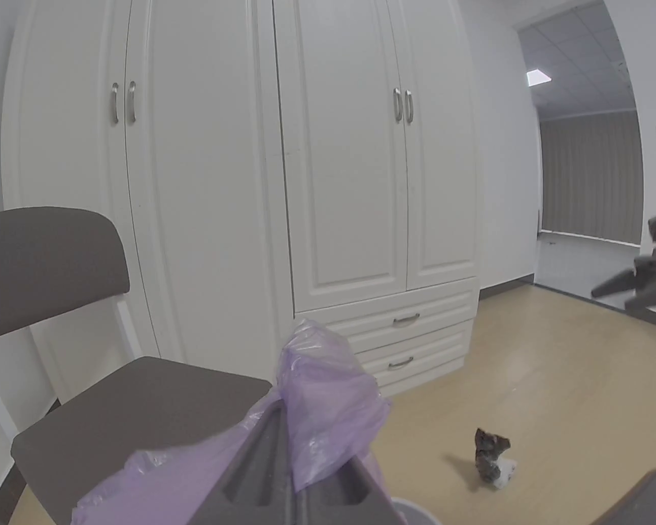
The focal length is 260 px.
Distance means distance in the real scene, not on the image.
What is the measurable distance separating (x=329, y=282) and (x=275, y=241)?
8.04 inches

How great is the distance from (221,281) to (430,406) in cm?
88.7

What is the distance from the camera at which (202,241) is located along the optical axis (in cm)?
61.4

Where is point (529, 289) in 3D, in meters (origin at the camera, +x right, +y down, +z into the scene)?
(1.841, 0.228, 2.089)

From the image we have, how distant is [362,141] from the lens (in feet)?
2.404

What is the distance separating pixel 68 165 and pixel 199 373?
0.605m

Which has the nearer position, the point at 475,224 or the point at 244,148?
the point at 244,148

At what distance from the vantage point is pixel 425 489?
0.574 m

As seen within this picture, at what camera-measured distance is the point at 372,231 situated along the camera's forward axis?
80.0cm

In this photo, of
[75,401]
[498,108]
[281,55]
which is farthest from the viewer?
[498,108]

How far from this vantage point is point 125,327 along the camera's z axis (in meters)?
0.492

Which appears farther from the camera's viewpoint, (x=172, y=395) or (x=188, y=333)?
(x=188, y=333)

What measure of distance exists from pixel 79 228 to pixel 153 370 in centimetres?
33.6

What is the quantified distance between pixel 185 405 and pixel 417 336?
32.38 inches

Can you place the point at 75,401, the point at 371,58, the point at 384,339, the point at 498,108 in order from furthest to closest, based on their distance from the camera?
the point at 498,108, the point at 384,339, the point at 371,58, the point at 75,401

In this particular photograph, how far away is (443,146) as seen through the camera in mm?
851

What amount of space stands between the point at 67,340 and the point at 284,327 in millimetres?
641

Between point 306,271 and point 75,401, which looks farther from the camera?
point 306,271

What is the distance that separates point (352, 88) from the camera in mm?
690

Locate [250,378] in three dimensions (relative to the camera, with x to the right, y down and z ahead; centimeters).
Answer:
(-14.2, 22.0, 45.5)

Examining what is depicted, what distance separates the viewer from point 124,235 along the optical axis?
53.2cm

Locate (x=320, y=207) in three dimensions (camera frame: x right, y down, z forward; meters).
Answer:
(-0.018, -0.152, 0.721)

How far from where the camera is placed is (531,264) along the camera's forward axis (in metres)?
2.184
